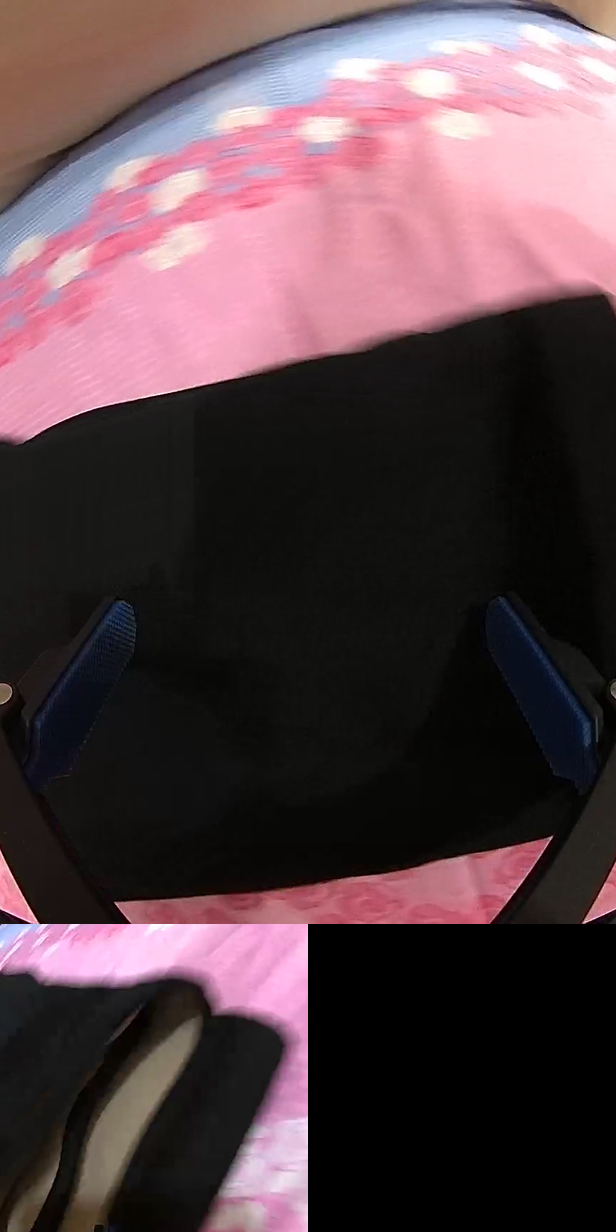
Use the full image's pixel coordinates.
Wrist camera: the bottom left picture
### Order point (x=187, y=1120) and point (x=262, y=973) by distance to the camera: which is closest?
Point (x=187, y=1120)

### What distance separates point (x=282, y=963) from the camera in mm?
198 mm

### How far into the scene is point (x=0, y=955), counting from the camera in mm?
623 mm

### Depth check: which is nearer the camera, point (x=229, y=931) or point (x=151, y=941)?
Point (x=229, y=931)

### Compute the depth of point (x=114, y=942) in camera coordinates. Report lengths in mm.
347 mm

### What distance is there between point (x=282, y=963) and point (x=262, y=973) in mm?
15 mm

